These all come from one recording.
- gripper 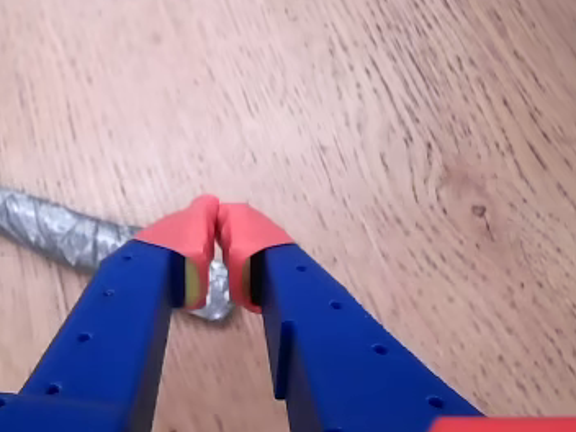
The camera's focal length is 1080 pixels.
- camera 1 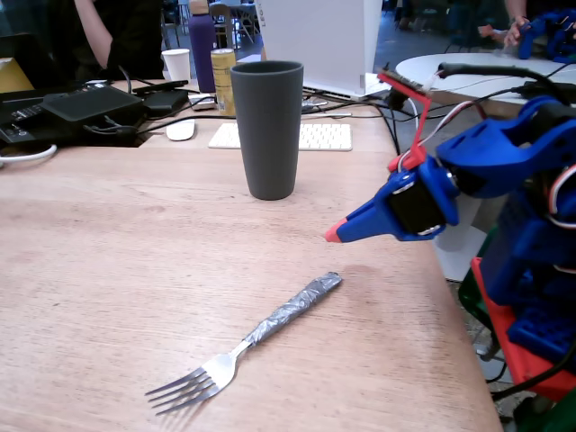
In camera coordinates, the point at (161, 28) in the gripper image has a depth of 282 mm.
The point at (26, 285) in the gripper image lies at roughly 245 mm from the camera.
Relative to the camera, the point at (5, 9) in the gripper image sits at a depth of 293 mm.
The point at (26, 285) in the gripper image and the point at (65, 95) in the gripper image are 55 mm apart.
